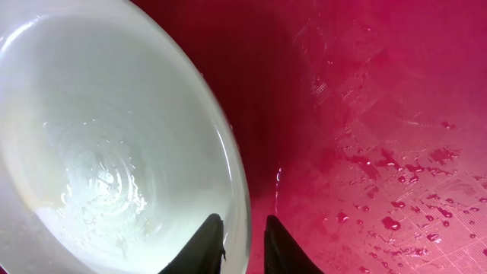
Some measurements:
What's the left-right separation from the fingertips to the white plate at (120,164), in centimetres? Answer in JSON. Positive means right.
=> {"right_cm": -6.4}
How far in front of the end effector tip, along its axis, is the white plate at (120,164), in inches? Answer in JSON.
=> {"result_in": 1.5}
